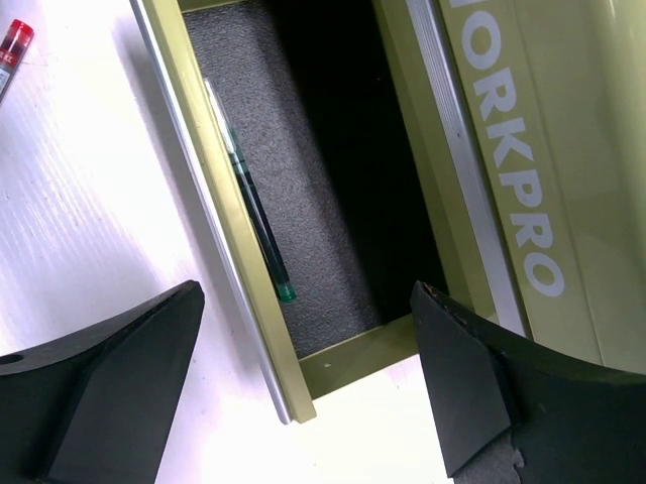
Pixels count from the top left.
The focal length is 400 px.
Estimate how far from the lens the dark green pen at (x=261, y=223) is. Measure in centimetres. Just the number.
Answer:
24.5
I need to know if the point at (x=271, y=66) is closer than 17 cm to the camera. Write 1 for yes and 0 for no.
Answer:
0
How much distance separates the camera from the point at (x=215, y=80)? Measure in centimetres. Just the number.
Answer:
23.7
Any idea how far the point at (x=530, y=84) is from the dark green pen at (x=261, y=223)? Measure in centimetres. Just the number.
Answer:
16.6
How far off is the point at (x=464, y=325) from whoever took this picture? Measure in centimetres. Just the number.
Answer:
10.1
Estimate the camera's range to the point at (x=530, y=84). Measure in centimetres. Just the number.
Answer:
11.8
